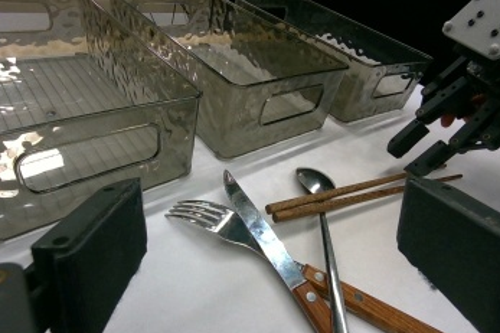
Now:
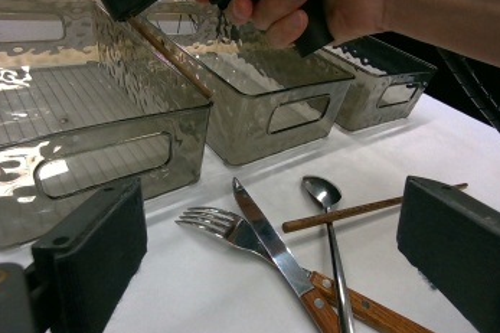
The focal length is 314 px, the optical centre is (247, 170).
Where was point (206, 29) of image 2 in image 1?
[198, 20]
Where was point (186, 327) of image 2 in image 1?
[176, 323]
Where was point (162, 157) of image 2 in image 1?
[151, 149]
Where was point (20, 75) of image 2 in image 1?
[6, 67]
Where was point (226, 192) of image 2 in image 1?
[218, 185]
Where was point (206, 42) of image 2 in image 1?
[198, 33]
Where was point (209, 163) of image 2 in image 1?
[200, 156]
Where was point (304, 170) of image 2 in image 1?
[298, 162]
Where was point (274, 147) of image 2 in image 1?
[267, 139]
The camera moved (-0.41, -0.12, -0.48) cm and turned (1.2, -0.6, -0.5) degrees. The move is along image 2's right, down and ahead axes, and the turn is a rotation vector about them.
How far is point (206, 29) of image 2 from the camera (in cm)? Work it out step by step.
Match in image 1: (198, 20)
Lens distortion: small
With the camera's turn undone = (198, 20) rotated by (-1.2, 0.6, 0.5) degrees = (203, 28)
Shift in x = 203 − 206 = -3 px, too small to triangulate
Depth ≈ 48.3 cm
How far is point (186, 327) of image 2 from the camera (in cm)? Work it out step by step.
Match in image 1: (176, 323)
Lens distortion: small
With the camera's turn undone = (176, 323) rotated by (-1.2, 0.6, 0.5) degrees = (177, 330)
Shift in x = 177 − 186 = -9 px, too small to triangulate
Depth ≈ 17.7 cm
